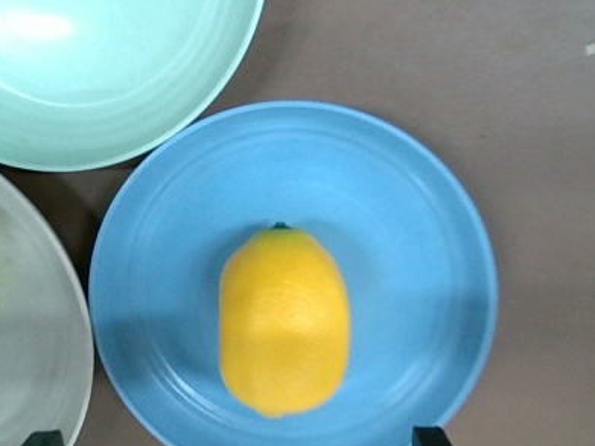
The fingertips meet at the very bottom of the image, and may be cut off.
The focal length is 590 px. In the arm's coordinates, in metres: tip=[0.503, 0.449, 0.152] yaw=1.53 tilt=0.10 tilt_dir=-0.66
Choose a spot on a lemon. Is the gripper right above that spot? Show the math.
Lemon: at (283, 320)
Where the gripper would land: (262, 321)
Error right in the image ≈ 0.009 m
Error up in the image ≈ -0.001 m
Image right, in the arm's axes = (cos(yaw), sin(yaw)) = (cos(1.53), sin(1.53)) = (0.041, 0.999)
Image up, in the arm's axes = (-sin(yaw), cos(yaw)) = (-0.999, 0.041)
Move = error right × image right + error up × image up = 0.009 × (0.041, 0.999) + (-0.001) × (-0.999, 0.041) = (0.001, 0.009) m
Target = tip + move = (0.503, 0.449) + (0.001, 0.009) = (0.504, 0.458) m
Length of the move = √(0.001² + 0.009²) = 0.009 m
Lined up (within 0.02 m)? 0.009 < 0.02, so yes
